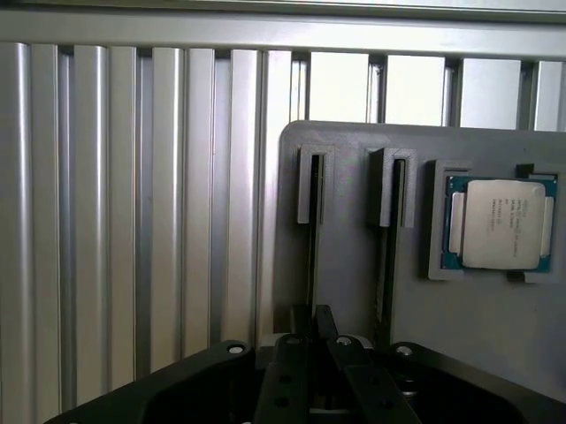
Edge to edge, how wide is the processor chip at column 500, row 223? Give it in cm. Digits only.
5.0
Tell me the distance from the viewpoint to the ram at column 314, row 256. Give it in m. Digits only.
0.161
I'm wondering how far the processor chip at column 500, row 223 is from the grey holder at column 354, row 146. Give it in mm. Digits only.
77
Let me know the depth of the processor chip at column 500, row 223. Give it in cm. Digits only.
16.1
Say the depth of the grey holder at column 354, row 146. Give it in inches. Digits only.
6.8
